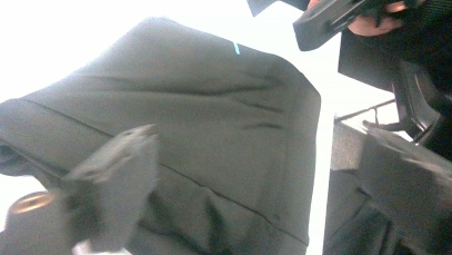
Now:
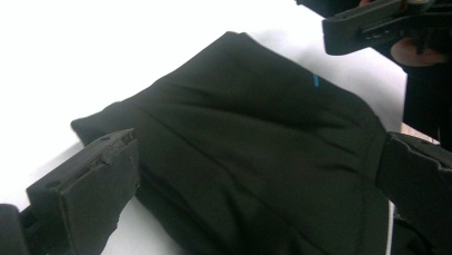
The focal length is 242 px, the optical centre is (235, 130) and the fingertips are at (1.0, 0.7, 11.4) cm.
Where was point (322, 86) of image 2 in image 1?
[244, 53]
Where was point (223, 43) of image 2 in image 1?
[141, 28]
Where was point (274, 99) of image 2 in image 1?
[195, 73]
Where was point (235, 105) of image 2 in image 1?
[150, 84]
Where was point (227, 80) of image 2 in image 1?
[144, 63]
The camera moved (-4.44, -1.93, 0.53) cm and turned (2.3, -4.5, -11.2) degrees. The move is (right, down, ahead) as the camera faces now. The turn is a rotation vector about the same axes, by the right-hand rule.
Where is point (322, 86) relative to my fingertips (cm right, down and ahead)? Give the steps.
Match in image 1: (244, 53)
Lens distortion: small
With the camera's turn undone = (244, 53) rotated by (-2.3, 4.5, 11.2) degrees = (277, 68)
Shift in x = 277 - 322 = -45 px
Pixels from centre = 277 - 235 = 42 px
Depth = (focal length * move right - pixels from centre * move ahead) / shift = (242 * (-4.44) - 42 * 0.53) / (-45) = (-1074.48 - 22.26) / (-45) = -1096.74 / (-45) = 24.4 cm
Right of the camera = (x - centre x) * depth / focal length = (322 - 235) * 24.4 / 242 = 8.8 cm
Down from the camera = (y - centre y) * depth / focal length = (86 - 130) * 24.4 / 242 = -4.4 cm
Offset = (right, down, depth) - fingertips = (8.8, -4.4, 24.4) - (1.0, 0.7, 11.4) = (7.8, -5.1, 13.0) cm
Between the fingers? no
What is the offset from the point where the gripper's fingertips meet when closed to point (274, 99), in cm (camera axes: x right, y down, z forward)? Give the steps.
Match in image 1: (195, 73)
Lens distortion: small
With the camera's turn undone = (195, 73) rotated by (-2.3, 4.5, 11.2) degrees = (225, 79)
Shift in x = 225 - 274 = -49 px
Pixels from centre = 225 - 235 = -10 px
Depth = (focal length * move right - pixels from centre * move ahead) / shift = (242 * (-4.44) - (-10) * 0.53) / (-49) = (-1074.48 - (-5.3)) / (-49) = -1069.18 / (-49) = 21.8 cm
Right of the camera = (x - centre x) * depth / focal length = (274 - 235) * 21.8 / 242 = 3.5 cm
Down from the camera = (y - centre y) * depth / focal length = (99 - 130) * 21.8 / 242 = -2.8 cm
Offset = (right, down, depth) - fingertips = (3.5, -2.8, 21.8) - (1.0, 0.7, 11.4) = (2.5, -3.5, 10.4) cm
Between the fingers? no
